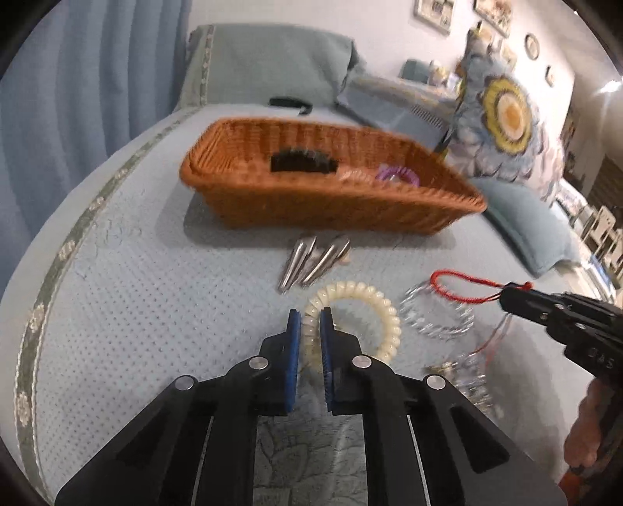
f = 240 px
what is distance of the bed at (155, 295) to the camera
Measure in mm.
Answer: Somewhere near 140 mm.
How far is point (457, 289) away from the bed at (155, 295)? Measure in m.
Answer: It's about 0.248 m.
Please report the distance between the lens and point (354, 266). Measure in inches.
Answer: 7.5 in, roughly.
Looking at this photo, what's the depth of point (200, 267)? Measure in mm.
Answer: It's roughly 165 mm from the lens.
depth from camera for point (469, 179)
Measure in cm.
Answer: Close to 41.2 cm.
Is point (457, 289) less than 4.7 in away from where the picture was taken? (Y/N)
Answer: N
